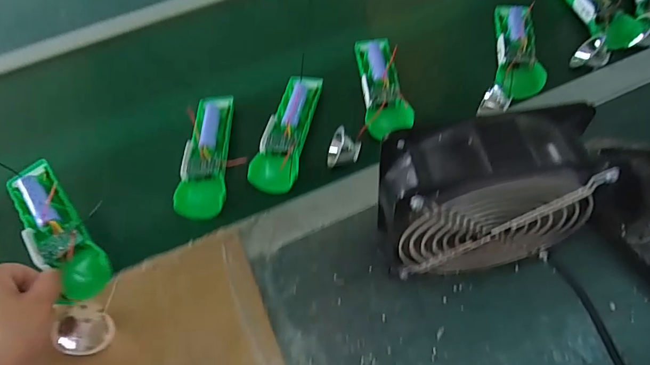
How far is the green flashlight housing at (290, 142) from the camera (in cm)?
47.3
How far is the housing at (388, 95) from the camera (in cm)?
48.8
